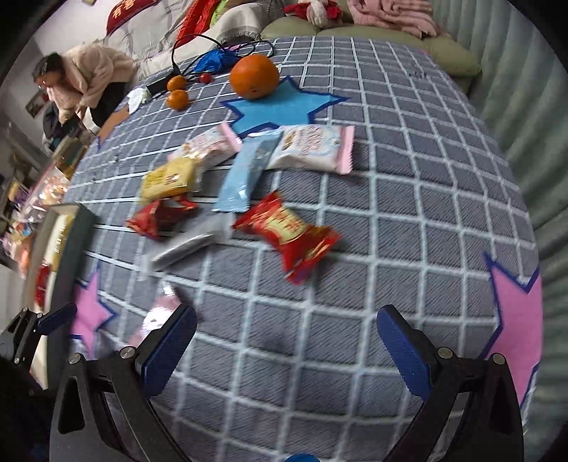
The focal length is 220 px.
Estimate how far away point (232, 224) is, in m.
0.17
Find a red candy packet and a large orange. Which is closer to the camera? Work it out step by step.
Red candy packet: pixel (289, 234), depth ~ 13.4 cm
Large orange: pixel (254, 76), depth ~ 20.1 cm
Depths: 13.4 < 20.1
Closer to the camera: red candy packet
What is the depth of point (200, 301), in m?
0.16
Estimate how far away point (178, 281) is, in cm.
16.6
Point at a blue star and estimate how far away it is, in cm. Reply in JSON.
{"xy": [280, 105], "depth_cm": 23.1}
